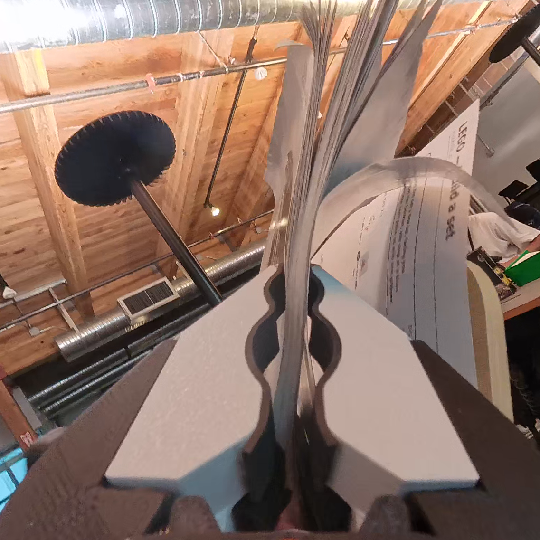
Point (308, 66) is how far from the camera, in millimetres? approximately 122mm
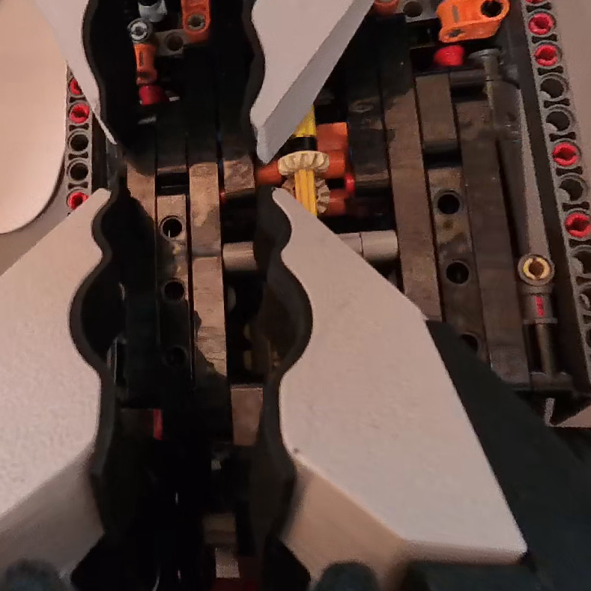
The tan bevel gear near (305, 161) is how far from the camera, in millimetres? approximately 145mm
